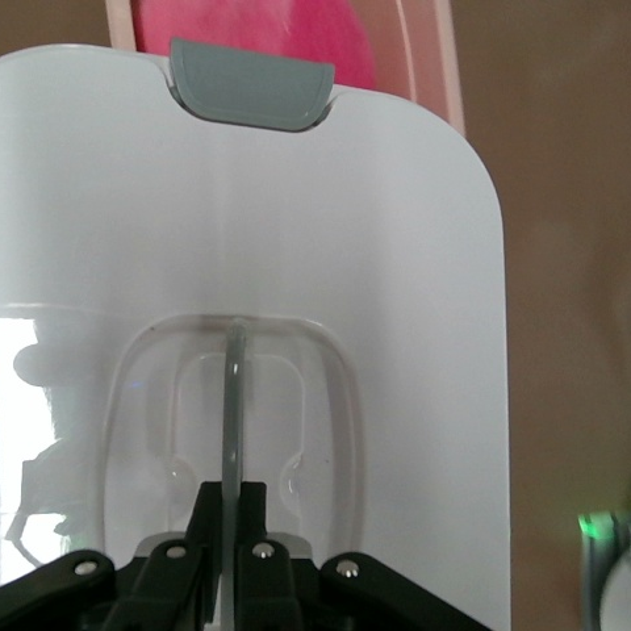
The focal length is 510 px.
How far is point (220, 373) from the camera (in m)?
0.195
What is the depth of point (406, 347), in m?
0.201
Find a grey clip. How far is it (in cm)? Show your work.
Position in the image: (225, 84)
Edges: (173, 76), (326, 102)
Size in the image = √((326 - 173)² + (102 - 76)²) = 155 px
Physical size ≈ 5.7 cm
Depth = focal length · physical size / size in the image = 510 · 5.7 / 155 = 18.8 cm
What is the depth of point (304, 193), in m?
0.197
